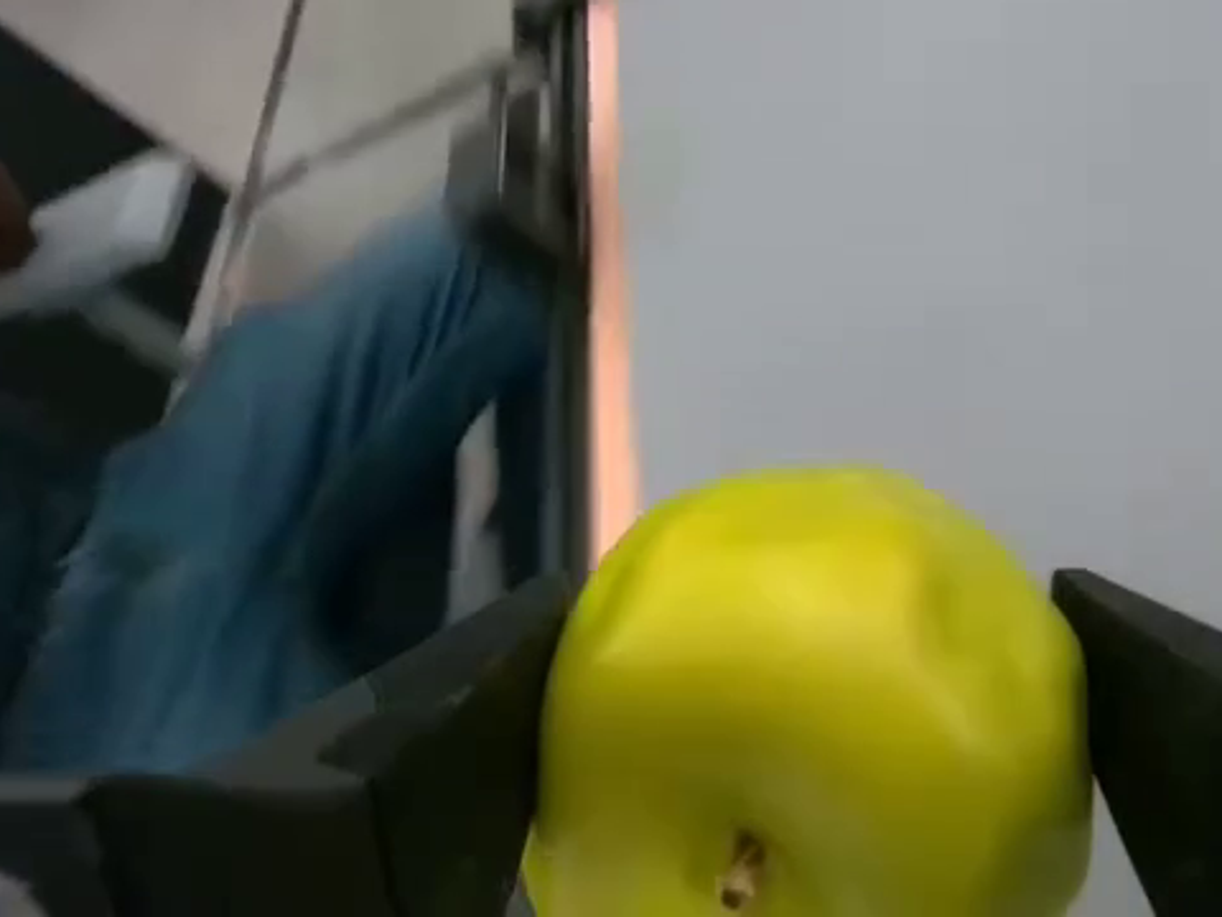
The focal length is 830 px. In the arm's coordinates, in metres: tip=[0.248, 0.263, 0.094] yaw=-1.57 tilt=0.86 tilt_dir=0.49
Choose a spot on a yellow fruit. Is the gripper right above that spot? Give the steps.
Yellow fruit: pixel (813, 673)
Where the gripper would land: (802, 602)
Error right in the image ≈ 0.012 m
Error up in the image ≈ -0.012 m
Image right, in the arm's axes = (cos(yaw), sin(yaw)) = (cos(-1.57), sin(-1.57)) = (0.001, -1.000)
Image up, in the arm's axes = (-sin(yaw), cos(yaw)) = (1.000, 0.001)
Move = error right × image right + error up × image up = 0.012 × (0.001, -1.000) + (-0.012) × (1.000, 0.001) = (-0.012, -0.012) m
Goal = tip + move = (0.248, 0.263) + (-0.012, -0.012) = (0.236, 0.251) m
Distance to move = √((-0.012)² + (-0.012)²) = 0.017 m
Lined up (within 0.02 m)? 0.017 < 0.02, so yes
